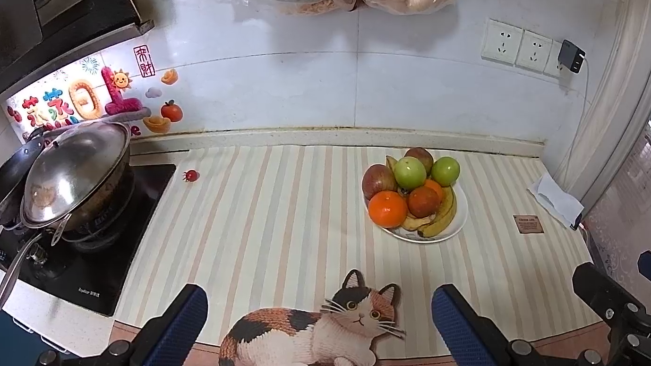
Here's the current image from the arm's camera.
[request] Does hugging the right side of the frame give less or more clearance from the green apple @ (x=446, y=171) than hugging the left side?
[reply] less
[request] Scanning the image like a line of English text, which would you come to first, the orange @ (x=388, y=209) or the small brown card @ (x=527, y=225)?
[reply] the orange
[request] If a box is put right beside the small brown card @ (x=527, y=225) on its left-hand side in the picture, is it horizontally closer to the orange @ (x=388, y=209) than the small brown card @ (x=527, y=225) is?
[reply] yes
